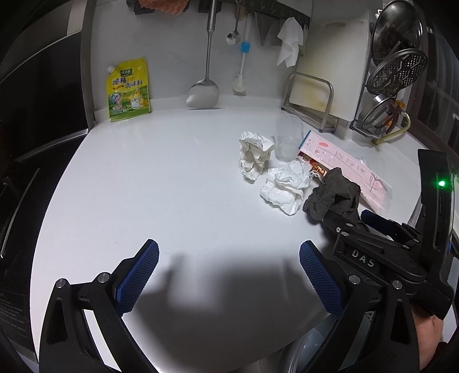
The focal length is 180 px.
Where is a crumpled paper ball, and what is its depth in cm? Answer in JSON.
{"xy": [255, 153], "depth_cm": 23.2}
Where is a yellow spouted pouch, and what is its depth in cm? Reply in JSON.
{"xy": [129, 89], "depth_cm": 37.2}
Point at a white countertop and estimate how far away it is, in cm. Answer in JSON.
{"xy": [143, 172], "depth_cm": 23.6}
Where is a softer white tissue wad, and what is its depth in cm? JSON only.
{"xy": [284, 186], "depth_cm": 20.3}
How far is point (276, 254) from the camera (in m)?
0.16
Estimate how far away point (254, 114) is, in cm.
51.1
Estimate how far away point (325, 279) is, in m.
0.07
